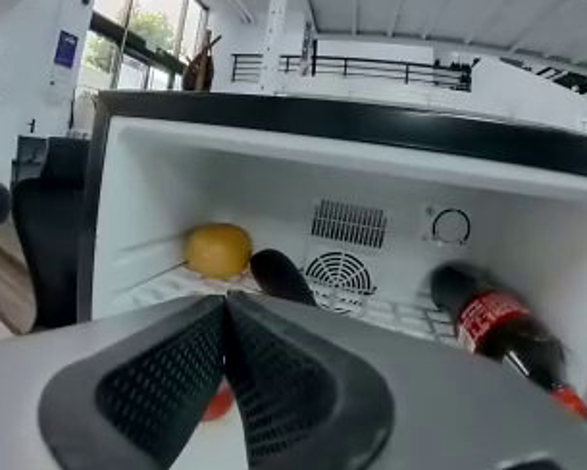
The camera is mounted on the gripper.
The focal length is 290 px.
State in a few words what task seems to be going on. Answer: Placing or retrieving items in a small fridge
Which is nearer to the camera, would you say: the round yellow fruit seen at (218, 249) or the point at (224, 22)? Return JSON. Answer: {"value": "round yellow fruit seen at (218, 249)"}
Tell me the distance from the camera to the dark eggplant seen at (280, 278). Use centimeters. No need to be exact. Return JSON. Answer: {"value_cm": 29}
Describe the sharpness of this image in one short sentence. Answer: The image is somewhat soft and blurry.
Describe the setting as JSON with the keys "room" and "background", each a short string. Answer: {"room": "bright indoor space with white walls", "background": "large windows, a black railing and a dark chair"}
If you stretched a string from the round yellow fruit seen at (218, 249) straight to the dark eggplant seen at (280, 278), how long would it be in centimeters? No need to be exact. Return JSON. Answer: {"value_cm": 7}
